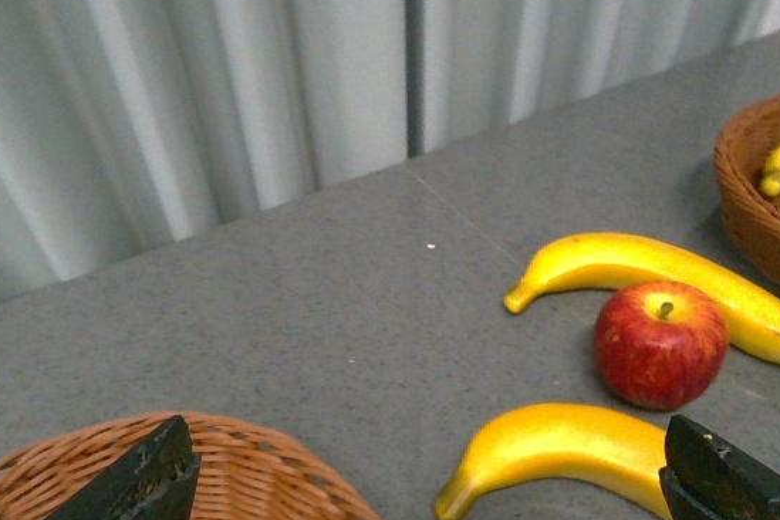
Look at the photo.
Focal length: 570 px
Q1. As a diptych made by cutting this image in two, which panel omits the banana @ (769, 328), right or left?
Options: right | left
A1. left

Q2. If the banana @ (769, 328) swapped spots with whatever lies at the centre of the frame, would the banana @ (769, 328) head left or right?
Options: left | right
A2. left

